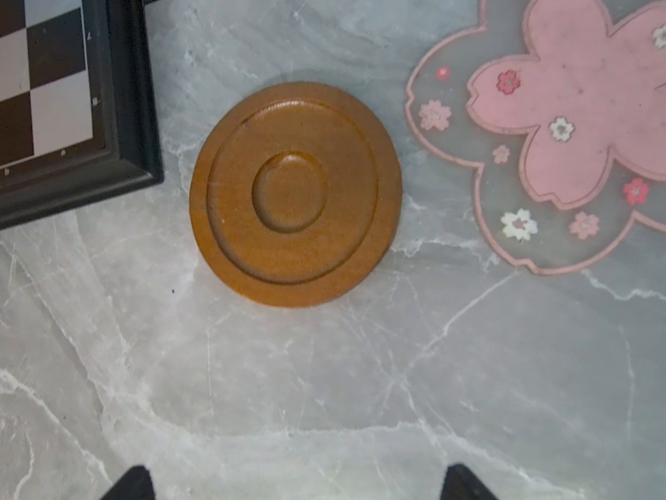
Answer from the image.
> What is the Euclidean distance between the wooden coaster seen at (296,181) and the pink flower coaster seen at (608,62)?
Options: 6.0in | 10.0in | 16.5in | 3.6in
6.0in
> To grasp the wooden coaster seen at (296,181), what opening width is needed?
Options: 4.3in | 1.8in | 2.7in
4.3in
